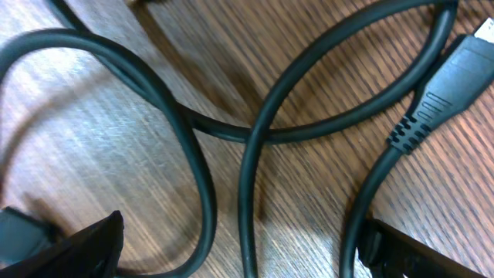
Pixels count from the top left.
Report the distance the plug at (458, 78) lies ahead of the fingertips along the gripper's heading. I need it in millimetres. Number only.
6
Does the plug at (458, 78) lie left or right of the jaws?
right
Tell me whether the plug at (458, 78) is above or below the gripper axis in the wrist view, and how far. I need it in millimetres. Number only. Positive means up.
+56
